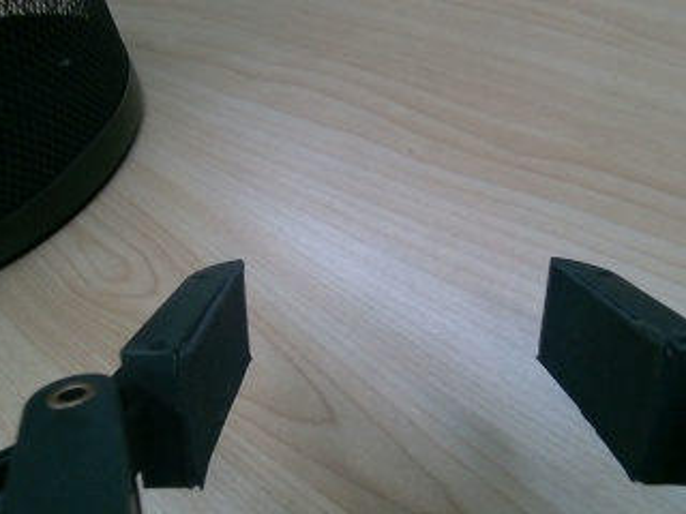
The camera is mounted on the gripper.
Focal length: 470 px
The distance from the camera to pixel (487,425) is twelve centimetres.
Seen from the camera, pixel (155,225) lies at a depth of eighteen centimetres.
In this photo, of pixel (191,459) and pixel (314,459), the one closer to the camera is pixel (191,459).
